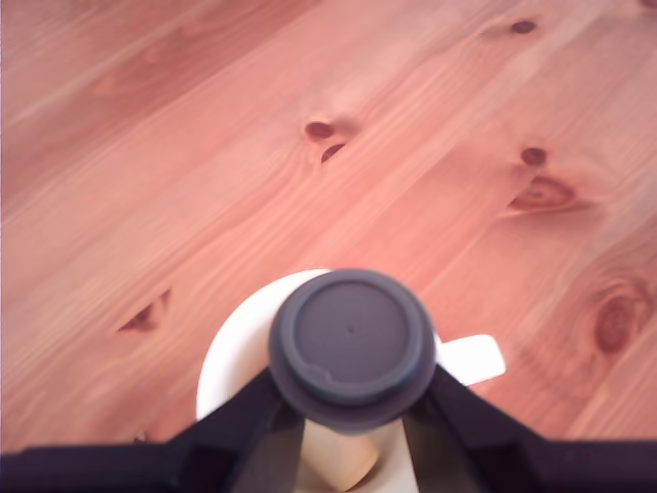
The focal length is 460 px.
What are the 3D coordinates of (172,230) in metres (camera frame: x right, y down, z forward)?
(-0.086, -0.011, 0.253)

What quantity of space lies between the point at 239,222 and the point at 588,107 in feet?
0.757

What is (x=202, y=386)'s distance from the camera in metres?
0.146

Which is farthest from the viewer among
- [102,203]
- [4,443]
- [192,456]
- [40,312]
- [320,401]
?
[102,203]

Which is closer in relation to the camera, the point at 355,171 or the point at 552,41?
the point at 355,171

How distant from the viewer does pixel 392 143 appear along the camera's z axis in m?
0.281

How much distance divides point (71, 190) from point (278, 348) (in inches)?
8.71

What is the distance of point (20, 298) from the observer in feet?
0.773

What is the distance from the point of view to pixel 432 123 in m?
0.287

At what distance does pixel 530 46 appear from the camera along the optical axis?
315mm

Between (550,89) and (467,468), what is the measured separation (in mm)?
293

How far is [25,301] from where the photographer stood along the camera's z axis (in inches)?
9.26

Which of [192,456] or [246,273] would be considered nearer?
[192,456]

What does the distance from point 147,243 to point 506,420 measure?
8.43 inches

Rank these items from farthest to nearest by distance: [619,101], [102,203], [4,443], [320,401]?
[619,101] → [102,203] → [4,443] → [320,401]

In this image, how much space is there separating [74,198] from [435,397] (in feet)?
0.789

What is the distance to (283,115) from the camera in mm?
286

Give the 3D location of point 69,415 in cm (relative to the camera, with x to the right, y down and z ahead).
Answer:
(-12.1, 7.6, 21.5)

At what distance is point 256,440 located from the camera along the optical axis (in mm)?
79

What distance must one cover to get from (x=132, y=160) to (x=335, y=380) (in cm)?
22.8

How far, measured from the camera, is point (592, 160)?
0.280 metres

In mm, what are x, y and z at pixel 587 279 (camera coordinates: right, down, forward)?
(138, 16, 250)

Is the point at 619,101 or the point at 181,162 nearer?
the point at 181,162
